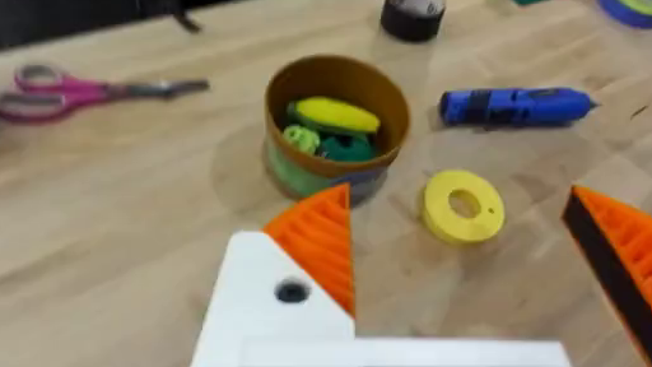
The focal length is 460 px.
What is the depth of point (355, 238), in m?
0.466
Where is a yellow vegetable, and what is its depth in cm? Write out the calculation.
Location: (327, 112)
Endpoints: (295, 104), (378, 125)
Size in pixels = √((378 − 295)² + (125 − 104)²) = 86 px
True size ≈ 8.5 cm
Distance from the camera = focal length × true size / size in pixels = 460 × 8.5 / 86 = 45.5 cm
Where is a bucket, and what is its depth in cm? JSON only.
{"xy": [334, 77], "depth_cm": 49.0}
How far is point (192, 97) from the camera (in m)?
0.534
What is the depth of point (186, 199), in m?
0.457
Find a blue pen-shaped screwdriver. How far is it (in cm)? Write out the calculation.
Location: (512, 106)
Endpoints: (518, 88), (518, 124)
Size in pixels = 124 − 88 = 36 px
True size ≈ 4.4 cm
Distance from the camera = focal length × true size / size in pixels = 460 × 4.4 / 36 = 56.2 cm
